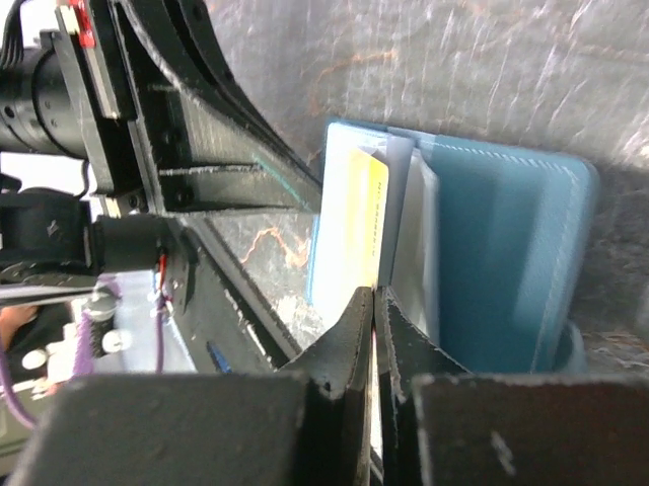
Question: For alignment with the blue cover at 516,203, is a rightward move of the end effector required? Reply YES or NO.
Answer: YES

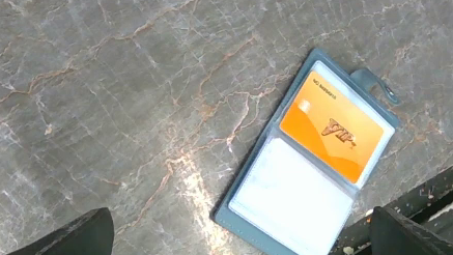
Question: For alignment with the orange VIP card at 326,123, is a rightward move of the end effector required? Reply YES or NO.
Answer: YES

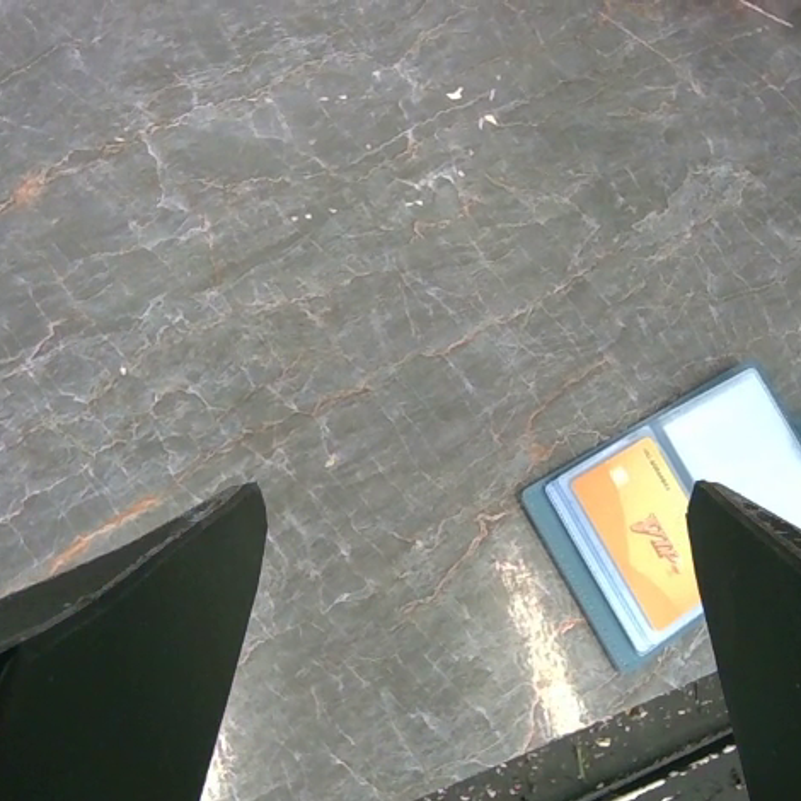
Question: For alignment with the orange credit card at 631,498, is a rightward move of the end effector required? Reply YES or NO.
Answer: YES

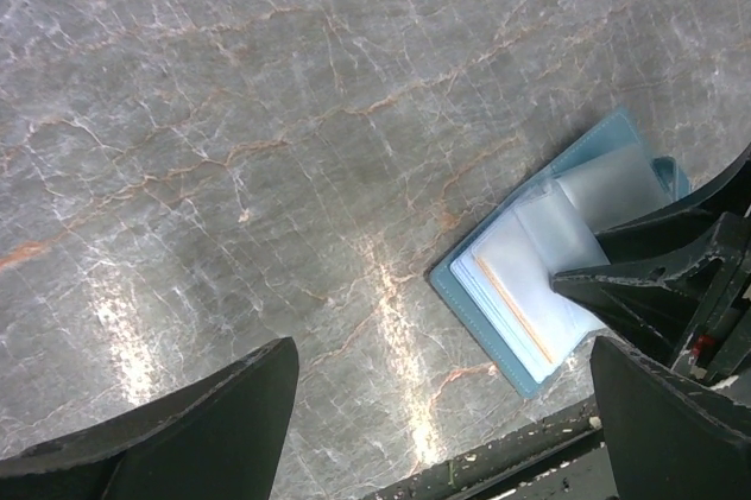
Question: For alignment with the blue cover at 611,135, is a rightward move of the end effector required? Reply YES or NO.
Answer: YES

